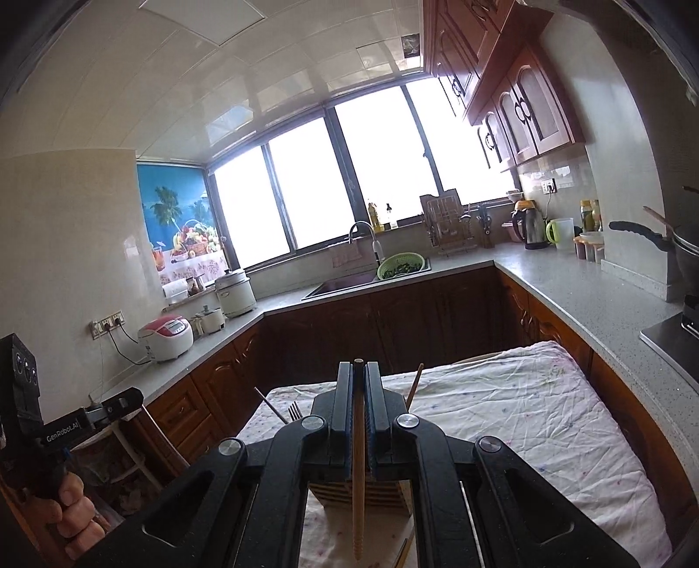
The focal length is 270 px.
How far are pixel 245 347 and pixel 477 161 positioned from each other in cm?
212.2

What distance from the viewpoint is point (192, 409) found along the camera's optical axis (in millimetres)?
1000

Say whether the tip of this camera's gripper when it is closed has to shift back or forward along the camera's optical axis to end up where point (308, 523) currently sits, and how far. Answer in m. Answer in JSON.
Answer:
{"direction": "forward", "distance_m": 0.167}

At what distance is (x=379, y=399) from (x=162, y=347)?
144.6cm

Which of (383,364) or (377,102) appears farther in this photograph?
(377,102)

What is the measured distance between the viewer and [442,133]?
175.8cm

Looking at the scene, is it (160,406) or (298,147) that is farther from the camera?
(298,147)

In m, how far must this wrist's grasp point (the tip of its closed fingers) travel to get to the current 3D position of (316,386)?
0.612

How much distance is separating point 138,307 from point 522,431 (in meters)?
1.888

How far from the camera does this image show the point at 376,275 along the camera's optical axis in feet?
5.857

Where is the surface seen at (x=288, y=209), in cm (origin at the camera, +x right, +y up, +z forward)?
(-59.7, 79.8, 225.0)

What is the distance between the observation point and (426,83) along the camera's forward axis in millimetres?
1632

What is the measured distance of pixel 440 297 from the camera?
54.73 inches

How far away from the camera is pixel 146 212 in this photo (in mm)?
1504

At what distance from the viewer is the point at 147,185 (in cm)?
150.3

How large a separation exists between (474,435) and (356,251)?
67.62 inches

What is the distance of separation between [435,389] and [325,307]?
1088 millimetres

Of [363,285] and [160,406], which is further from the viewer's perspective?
[363,285]

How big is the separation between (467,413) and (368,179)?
6.455 feet

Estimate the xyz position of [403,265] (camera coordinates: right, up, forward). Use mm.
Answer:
(309, 221, 1706)

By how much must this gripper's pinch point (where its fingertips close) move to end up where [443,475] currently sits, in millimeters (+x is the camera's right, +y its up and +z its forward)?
(21, -8, -74)

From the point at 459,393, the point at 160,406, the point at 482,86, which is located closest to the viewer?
the point at 459,393

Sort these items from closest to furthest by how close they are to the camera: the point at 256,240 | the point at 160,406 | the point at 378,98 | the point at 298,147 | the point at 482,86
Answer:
1. the point at 160,406
2. the point at 482,86
3. the point at 378,98
4. the point at 298,147
5. the point at 256,240

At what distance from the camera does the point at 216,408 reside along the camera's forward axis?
1.137 m

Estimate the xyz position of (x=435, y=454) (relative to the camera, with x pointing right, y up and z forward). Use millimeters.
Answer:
(22, -42, 63)

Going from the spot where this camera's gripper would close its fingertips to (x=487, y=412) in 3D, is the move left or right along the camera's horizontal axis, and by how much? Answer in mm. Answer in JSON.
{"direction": "right", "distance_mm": 243}

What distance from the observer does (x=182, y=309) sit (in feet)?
5.384
